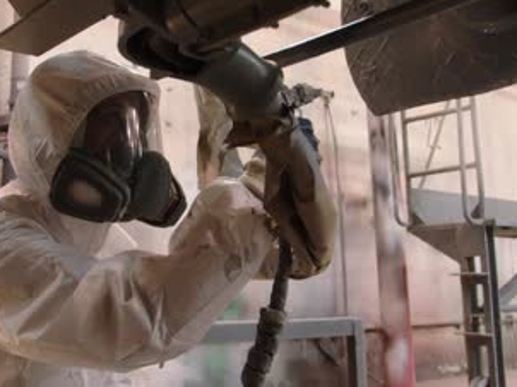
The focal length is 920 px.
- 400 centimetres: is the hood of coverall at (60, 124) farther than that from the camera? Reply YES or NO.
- NO.
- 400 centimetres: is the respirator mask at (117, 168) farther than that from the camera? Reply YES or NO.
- NO.
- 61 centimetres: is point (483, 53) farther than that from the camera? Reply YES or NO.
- YES.
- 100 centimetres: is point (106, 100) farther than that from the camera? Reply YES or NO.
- YES.
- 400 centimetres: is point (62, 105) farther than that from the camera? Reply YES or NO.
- NO.
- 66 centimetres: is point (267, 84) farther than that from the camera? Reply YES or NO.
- YES.
